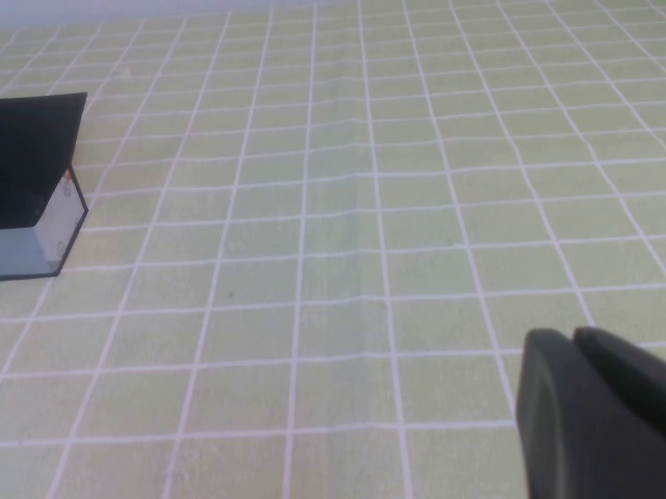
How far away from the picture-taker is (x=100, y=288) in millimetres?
355

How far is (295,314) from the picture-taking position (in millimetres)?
326

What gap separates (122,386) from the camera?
29.8 centimetres

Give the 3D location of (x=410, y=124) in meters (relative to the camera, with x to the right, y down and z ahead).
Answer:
(0.066, -0.101, 0.480)

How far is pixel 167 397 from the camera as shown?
0.953ft

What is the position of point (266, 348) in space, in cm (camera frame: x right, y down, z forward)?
(-2.8, 4.6, 30.9)

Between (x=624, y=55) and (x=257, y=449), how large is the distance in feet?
1.572

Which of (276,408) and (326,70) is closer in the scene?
(276,408)

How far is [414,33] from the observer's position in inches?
24.57

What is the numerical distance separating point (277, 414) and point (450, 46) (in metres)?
0.437

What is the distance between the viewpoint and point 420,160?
43.7 cm

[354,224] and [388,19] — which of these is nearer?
[354,224]

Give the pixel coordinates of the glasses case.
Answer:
[36, 188]

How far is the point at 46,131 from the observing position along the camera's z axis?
395mm

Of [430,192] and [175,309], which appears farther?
[430,192]

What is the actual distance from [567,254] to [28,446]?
0.938 feet

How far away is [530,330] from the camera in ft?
1.007

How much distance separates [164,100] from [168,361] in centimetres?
30.8
